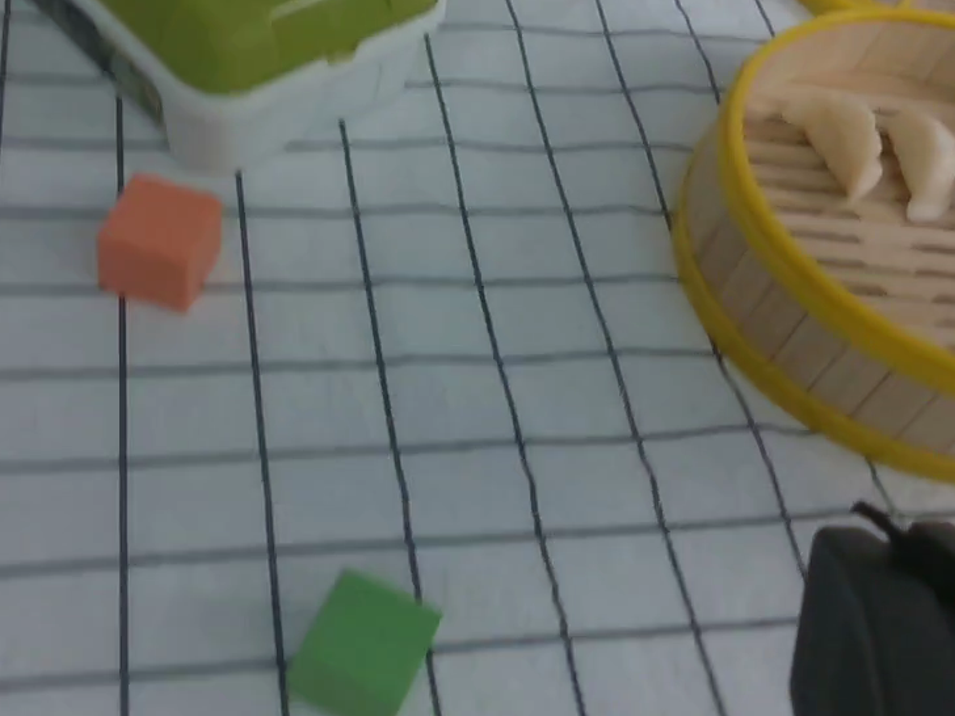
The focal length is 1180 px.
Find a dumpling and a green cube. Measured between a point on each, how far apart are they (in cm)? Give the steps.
Dumpling: pixel (922, 142), depth ≈ 52.2 cm
Green cube: pixel (362, 651), depth ≈ 36.6 cm
Difference across the image ≈ 29.8 cm
Depth difference = 52.2 - 36.6 = 15.6 cm
Total distance = √(difference across the image² + depth difference²) = √(29.8² + 15.6²) = 33.6 cm
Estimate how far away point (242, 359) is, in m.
0.464
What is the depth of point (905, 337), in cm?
43.2
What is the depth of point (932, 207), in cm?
51.6
